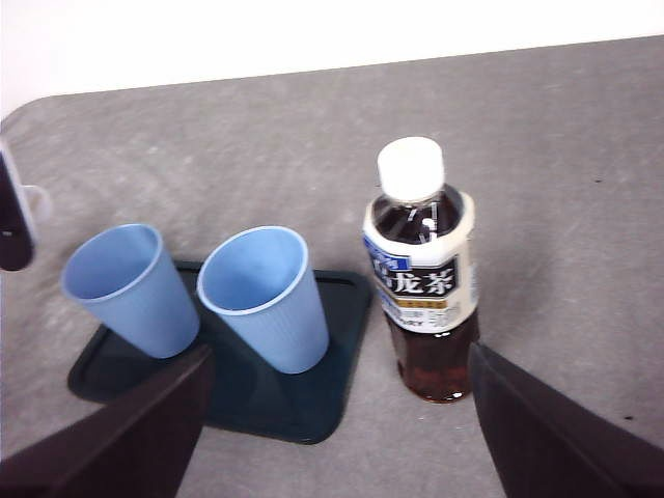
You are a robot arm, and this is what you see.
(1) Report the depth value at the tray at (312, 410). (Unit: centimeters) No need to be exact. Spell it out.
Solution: thirty-six centimetres
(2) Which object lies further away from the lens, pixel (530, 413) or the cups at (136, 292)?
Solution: the cups at (136, 292)
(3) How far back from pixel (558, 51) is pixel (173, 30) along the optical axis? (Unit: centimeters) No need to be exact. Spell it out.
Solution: eleven centimetres
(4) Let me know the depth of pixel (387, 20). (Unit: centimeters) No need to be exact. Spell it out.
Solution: sixty-seven centimetres
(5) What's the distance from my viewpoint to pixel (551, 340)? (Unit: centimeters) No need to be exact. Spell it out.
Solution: thirty-six centimetres
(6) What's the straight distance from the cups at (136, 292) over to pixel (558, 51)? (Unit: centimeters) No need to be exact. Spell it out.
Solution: sixty centimetres
